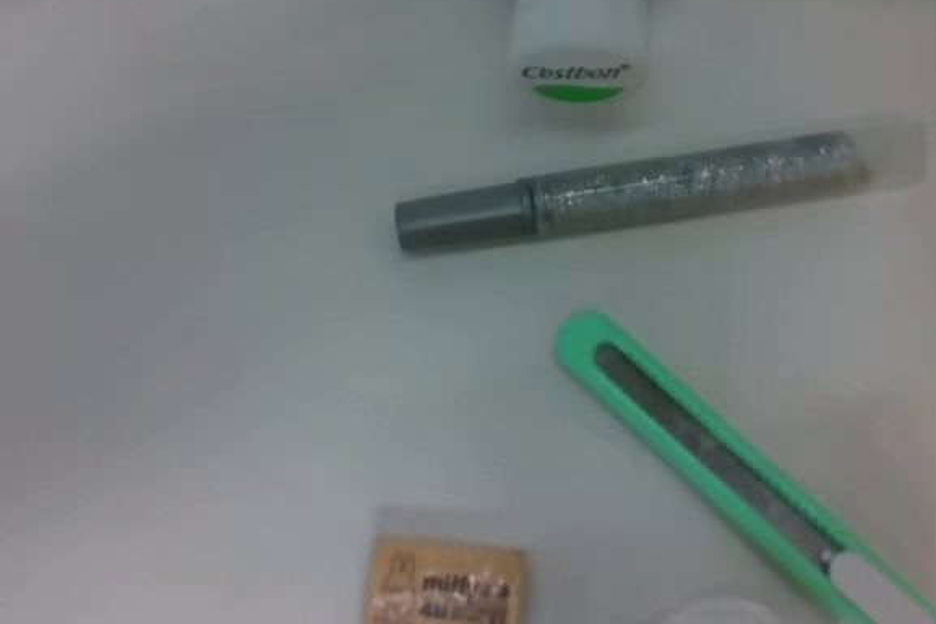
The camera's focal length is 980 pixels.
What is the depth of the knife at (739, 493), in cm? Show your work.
Actual span ≈ 1.6 cm
Opposite edges: (721, 515), (769, 460)
Span in pixels = sqrt((769 - 721)^2 + (515 - 460)^2) = 73 px
Distance from the camera = focal length * actual span / span in pixels = 980 * 1.6 / 73 = 21.5 cm
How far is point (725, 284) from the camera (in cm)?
23.6
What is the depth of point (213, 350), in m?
0.23
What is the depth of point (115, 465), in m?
0.22
